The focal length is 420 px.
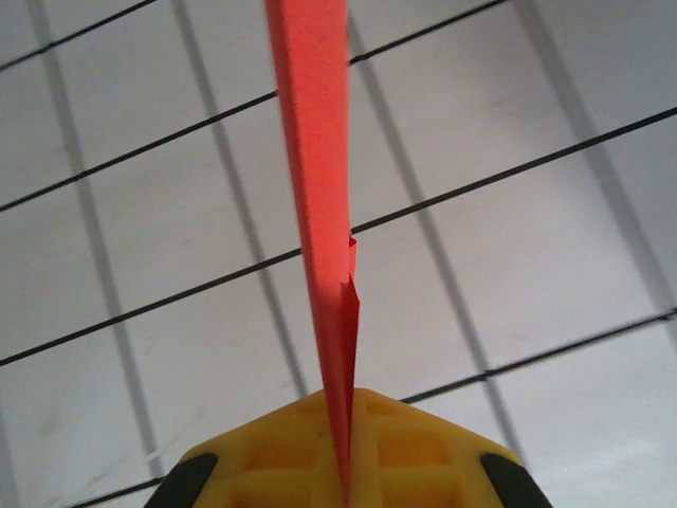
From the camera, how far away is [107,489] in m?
0.251

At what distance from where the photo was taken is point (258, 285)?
0.250 metres

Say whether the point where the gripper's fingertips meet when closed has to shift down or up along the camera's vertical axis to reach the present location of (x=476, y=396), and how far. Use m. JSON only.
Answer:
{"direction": "down", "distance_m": 0.041}

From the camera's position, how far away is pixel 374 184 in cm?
24.6

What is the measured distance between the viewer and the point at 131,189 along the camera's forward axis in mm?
270

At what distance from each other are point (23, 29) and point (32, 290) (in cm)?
18.8

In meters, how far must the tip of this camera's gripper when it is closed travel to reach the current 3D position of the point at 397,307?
0.147

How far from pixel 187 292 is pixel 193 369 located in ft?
0.153

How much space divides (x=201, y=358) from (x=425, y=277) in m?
0.141

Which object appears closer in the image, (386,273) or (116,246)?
(386,273)

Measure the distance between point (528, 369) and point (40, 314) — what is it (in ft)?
0.985

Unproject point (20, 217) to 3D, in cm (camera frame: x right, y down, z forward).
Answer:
(-21.4, -2.6, 28.1)

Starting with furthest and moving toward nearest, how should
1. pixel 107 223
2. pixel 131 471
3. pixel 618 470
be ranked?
pixel 107 223 → pixel 131 471 → pixel 618 470

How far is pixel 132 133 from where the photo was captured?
0.900 ft

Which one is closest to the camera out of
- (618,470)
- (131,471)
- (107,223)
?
(618,470)

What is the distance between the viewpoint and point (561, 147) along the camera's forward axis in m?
0.232

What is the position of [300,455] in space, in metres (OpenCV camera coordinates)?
(-0.006, 0.034, 0.071)

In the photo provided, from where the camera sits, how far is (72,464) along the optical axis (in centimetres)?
25.6

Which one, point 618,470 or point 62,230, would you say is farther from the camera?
point 62,230

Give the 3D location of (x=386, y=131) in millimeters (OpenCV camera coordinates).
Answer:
(30, -74, 248)

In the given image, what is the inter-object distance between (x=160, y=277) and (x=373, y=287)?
5.24 inches

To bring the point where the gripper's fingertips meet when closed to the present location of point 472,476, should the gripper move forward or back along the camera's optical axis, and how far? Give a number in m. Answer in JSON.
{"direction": "back", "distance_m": 0.035}

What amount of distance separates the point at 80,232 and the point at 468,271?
0.805ft

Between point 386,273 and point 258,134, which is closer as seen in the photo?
point 386,273

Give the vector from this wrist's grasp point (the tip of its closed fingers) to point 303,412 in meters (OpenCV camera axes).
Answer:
(-0.008, -0.005, -0.016)

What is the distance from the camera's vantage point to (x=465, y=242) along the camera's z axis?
23.5 cm

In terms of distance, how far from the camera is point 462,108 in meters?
0.243
